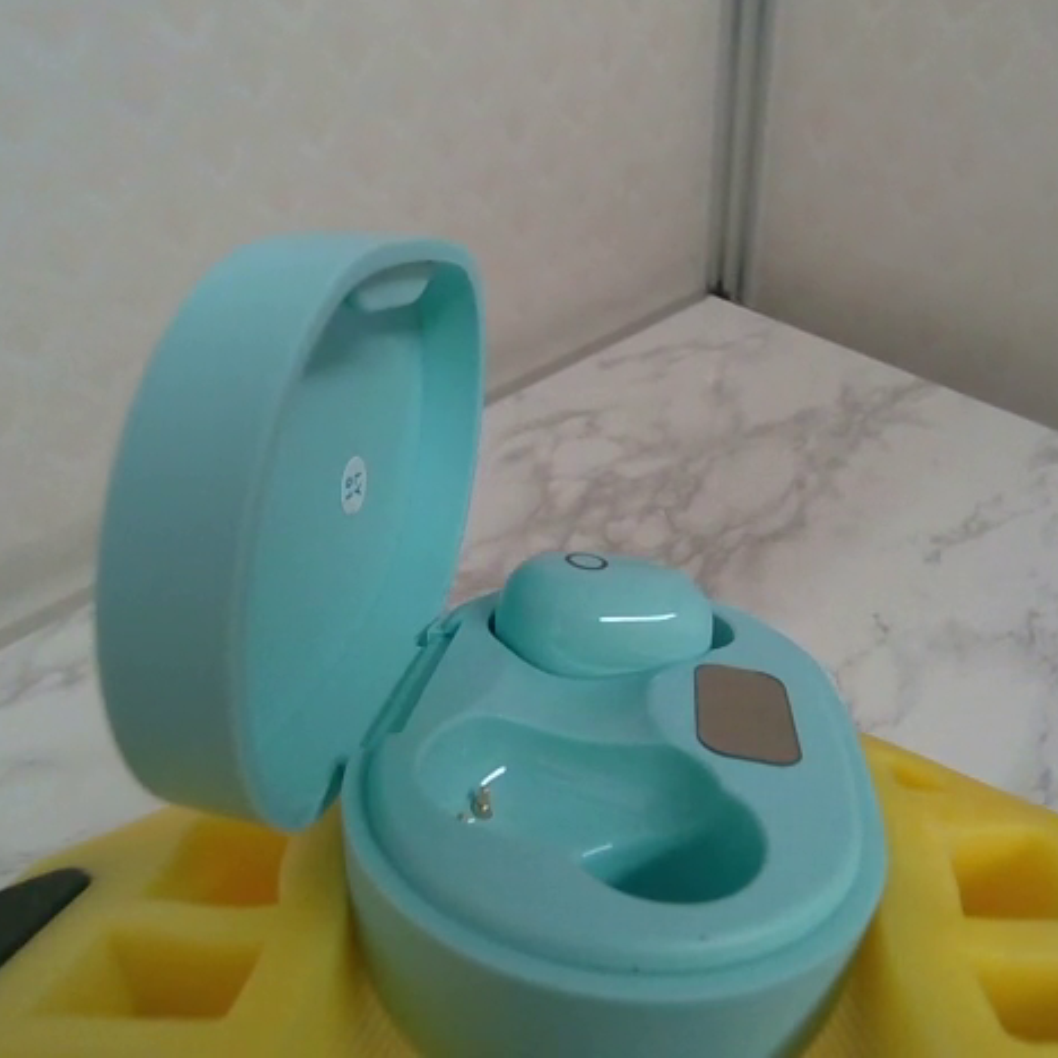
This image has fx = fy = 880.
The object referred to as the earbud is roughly 21 millimeters long.
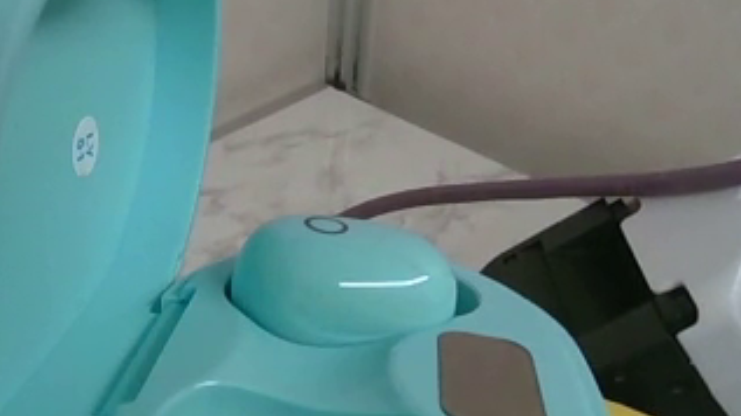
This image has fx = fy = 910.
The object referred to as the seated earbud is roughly 21 millimeters long.
